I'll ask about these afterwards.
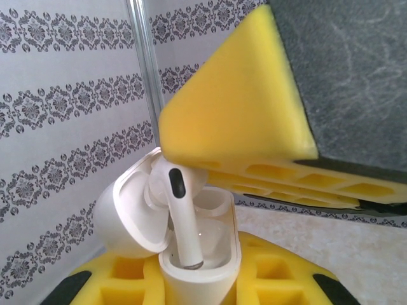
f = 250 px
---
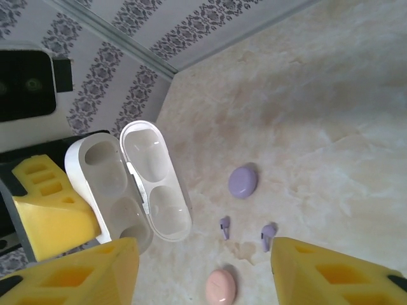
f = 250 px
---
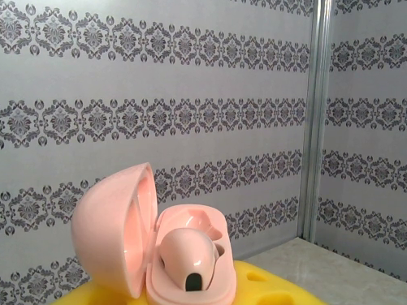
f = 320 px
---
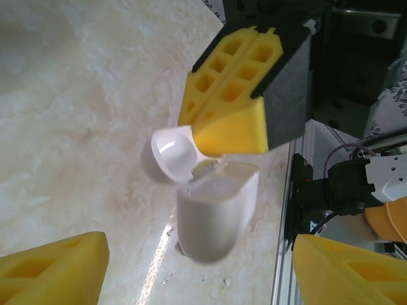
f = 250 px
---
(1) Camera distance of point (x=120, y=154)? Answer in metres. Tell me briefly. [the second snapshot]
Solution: Looks like 0.115 m.
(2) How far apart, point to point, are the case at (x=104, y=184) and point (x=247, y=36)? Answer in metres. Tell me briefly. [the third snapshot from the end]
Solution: About 0.565 m, straight-line.
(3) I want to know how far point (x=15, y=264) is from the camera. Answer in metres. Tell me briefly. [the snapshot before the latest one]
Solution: It's 0.479 m away.
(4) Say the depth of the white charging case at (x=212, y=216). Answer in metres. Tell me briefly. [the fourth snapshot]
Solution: Close to 0.096 m.
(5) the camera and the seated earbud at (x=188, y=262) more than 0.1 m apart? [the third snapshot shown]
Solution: no
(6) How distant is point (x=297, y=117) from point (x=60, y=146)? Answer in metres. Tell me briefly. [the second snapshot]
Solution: They're about 0.309 m apart.
